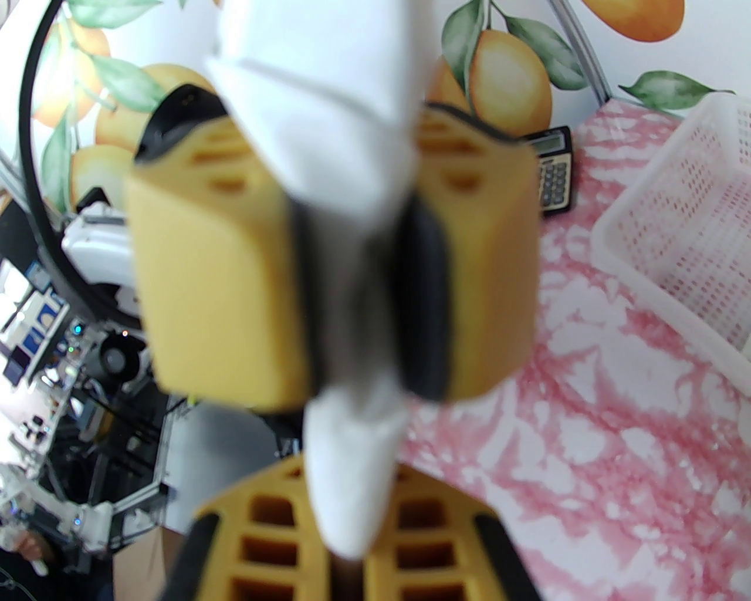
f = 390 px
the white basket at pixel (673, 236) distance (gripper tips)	44.3 cm
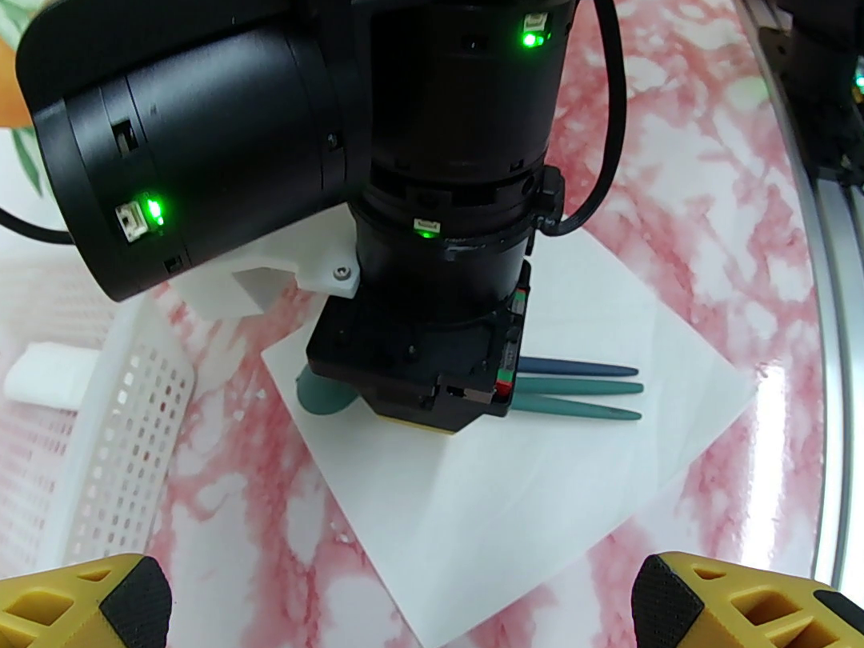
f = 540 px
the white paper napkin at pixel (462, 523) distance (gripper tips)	16.1 cm
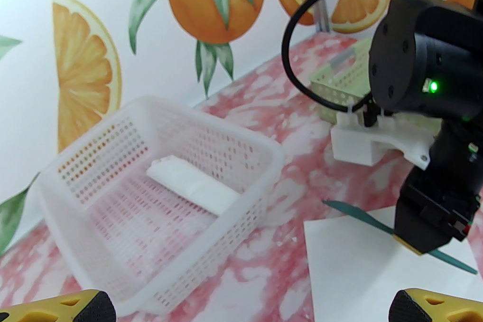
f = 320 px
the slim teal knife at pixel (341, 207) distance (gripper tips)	33.4 cm
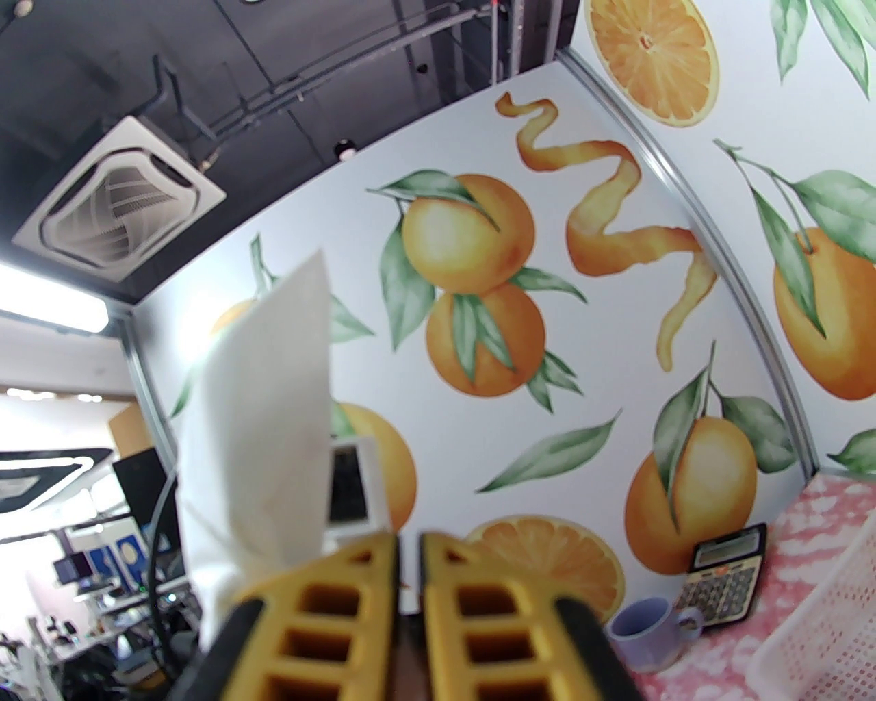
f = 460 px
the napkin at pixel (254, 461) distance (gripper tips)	4.1 cm
